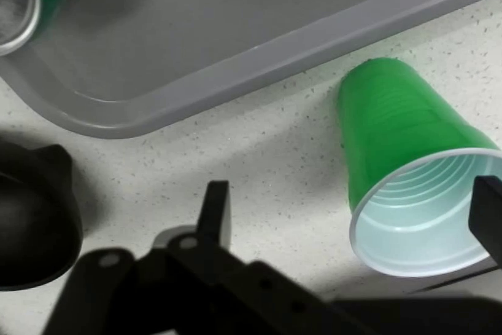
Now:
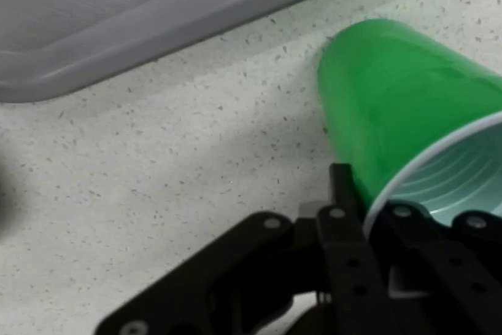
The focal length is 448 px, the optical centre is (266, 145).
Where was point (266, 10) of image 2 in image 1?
[301, 70]
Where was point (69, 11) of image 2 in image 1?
[155, 72]
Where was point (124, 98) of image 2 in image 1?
[191, 128]
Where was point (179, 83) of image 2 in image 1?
[233, 117]
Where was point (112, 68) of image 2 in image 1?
[189, 113]
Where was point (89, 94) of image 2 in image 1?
[166, 127]
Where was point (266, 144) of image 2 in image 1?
[297, 157]
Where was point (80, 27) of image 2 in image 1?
[163, 83]
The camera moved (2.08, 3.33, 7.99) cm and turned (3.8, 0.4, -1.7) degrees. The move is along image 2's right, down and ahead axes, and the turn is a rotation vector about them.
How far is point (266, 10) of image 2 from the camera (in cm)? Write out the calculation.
Match in image 1: (301, 70)
Lens distortion: small
Without the rotation = (301, 70) rotated by (-3.8, -0.4, 1.7) degrees = (299, 101)
Disparity in y = 101 − 10 = 91 px
Pixels from centre = 101 − 145 = -44 px
Depth = (focal length × move down − pixels from centre × move ahead) / disparity = (448 × 3.33 − (-44) × 7.99) / 91 = (1491.84 − (-351.56)) / 91 = 1843.4 / 91 = 20.3 cm
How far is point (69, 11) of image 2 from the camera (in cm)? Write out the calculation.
Match in image 1: (155, 72)
Lens distortion: small
Without the rotation = (155, 72) rotated by (-3.8, -0.4, 1.7) degrees = (154, 99)
Disparity in y = 99 − 11 = 88 px
Pixels from centre = 99 − 145 = -46 px
Depth = (focal length × move down − pixels from centre × move ahead) / disparity = (448 × 3.33 − (-46) × 7.99) / 88 = (1491.84 − (-367.54)) / 88 = 1859.38 / 88 = 21.1 cm
